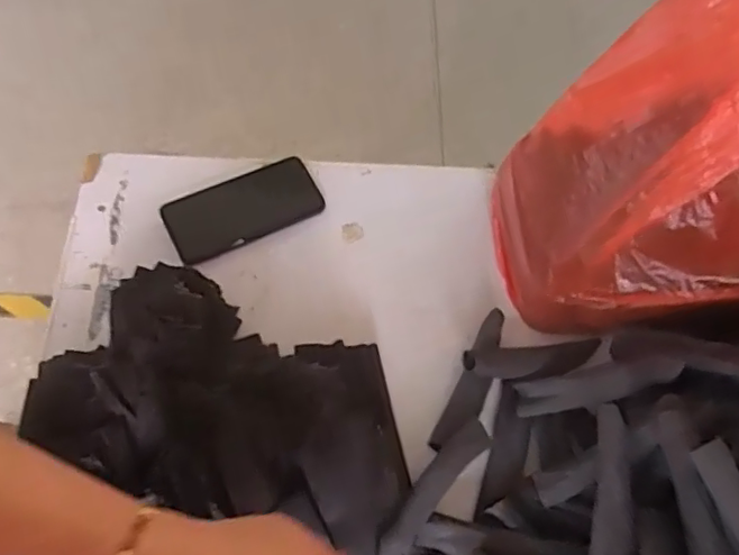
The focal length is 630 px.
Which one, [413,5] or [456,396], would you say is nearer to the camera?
[456,396]

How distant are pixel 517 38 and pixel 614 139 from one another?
1.767 m

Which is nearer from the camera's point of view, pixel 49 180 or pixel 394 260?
pixel 394 260

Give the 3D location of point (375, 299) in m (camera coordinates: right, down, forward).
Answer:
(0.006, 0.023, 0.661)

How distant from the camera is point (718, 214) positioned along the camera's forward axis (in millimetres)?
565

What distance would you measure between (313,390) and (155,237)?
0.263m

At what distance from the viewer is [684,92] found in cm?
50.9

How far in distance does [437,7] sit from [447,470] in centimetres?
195.8

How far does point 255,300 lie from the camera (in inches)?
25.87

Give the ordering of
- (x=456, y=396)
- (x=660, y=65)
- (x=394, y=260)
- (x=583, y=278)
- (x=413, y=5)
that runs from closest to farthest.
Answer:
(x=660, y=65), (x=583, y=278), (x=456, y=396), (x=394, y=260), (x=413, y=5)

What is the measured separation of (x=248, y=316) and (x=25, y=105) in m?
1.843

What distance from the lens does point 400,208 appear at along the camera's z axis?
0.712 m

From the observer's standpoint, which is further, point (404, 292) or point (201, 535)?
point (404, 292)

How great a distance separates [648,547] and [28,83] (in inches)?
90.58

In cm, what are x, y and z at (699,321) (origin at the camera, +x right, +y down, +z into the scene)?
(31.0, 4.2, 59.2)

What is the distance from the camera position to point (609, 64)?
0.523 m

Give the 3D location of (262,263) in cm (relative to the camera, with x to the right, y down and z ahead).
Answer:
(-11.5, -1.5, 67.3)

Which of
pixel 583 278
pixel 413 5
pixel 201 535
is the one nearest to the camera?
pixel 201 535

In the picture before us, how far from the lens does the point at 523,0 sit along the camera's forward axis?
83.30 inches

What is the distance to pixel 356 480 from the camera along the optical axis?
0.530 m

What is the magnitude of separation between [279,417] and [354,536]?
118mm

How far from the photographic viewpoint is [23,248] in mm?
1543

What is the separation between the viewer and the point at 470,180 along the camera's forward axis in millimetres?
716
